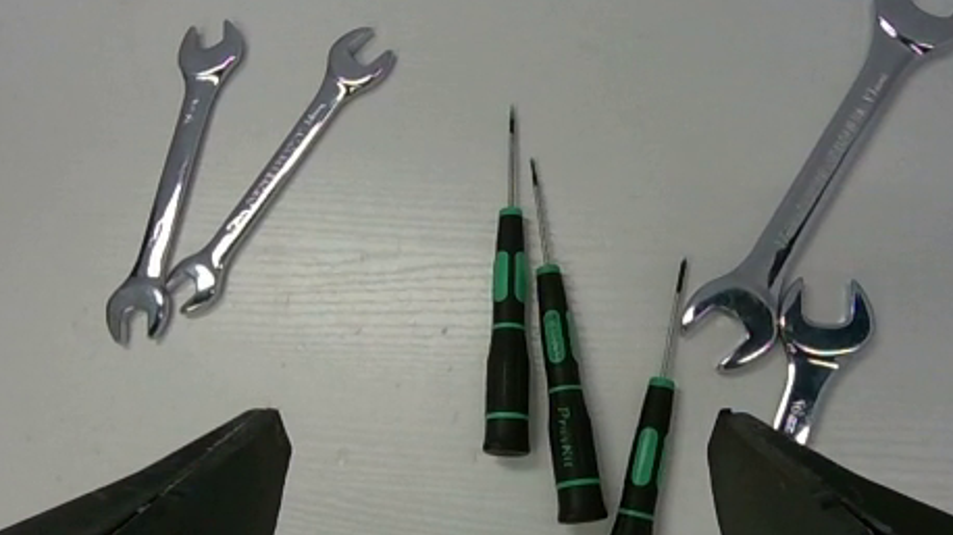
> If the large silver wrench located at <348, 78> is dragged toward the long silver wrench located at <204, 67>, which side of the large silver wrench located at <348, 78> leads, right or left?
left
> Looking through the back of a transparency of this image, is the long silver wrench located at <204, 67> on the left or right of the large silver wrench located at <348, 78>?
right
